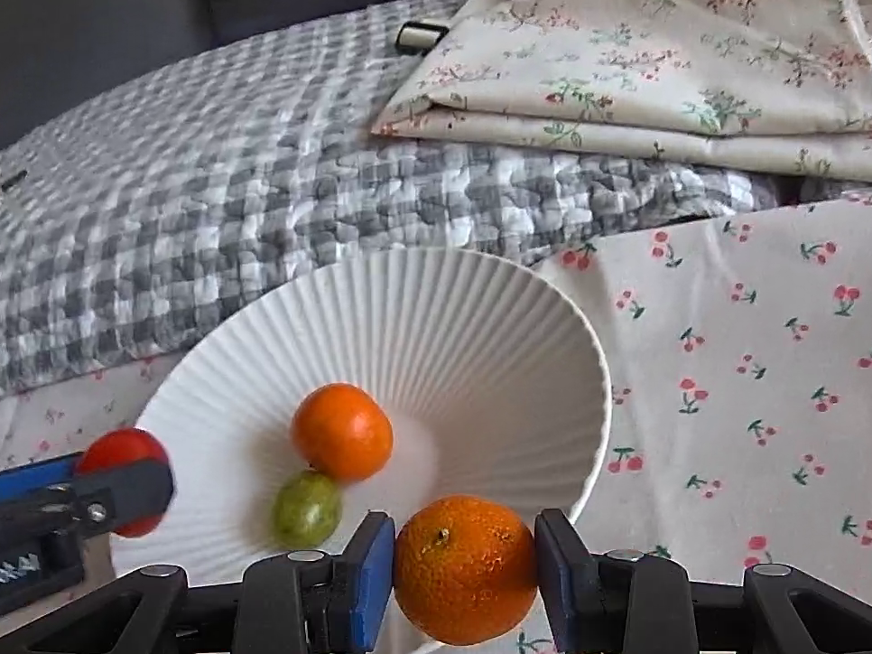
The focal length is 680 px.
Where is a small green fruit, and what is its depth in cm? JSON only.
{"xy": [306, 509], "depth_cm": 25.4}
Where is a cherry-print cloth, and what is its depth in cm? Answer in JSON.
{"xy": [826, 391], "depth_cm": 24.9}
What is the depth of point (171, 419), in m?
0.301
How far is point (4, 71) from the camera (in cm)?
77.3
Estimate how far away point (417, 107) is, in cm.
37.2
